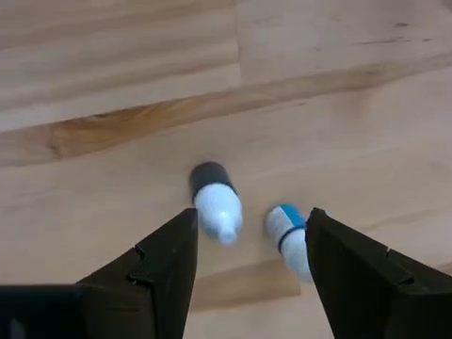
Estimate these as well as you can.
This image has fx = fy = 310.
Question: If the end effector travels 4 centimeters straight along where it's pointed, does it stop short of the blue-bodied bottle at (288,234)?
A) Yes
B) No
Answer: B) No

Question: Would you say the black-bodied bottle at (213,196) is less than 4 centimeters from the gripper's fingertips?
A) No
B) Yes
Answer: B) Yes

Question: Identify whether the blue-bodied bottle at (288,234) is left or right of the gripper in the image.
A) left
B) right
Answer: B) right

